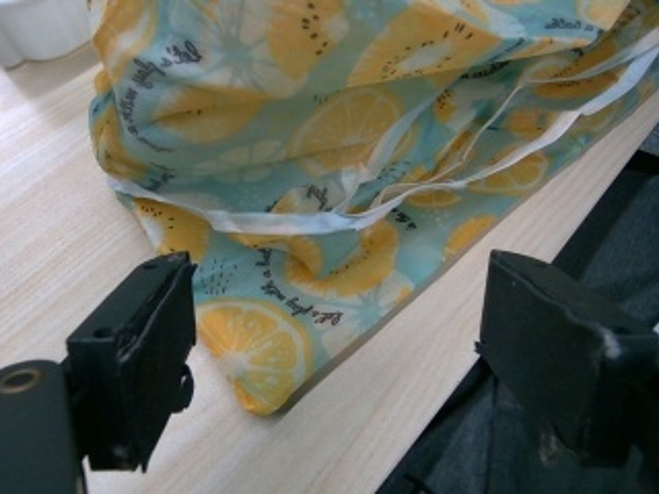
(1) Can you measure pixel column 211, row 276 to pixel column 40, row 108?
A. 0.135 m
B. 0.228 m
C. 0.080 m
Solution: A
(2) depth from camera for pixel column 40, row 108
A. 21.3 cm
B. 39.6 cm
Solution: A
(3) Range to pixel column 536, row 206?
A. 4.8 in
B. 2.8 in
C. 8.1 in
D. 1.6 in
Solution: C
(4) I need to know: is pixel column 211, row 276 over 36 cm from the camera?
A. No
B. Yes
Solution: A
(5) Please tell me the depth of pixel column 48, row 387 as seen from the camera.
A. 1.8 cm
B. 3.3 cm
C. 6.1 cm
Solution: C
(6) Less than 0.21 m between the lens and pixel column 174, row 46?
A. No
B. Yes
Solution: B
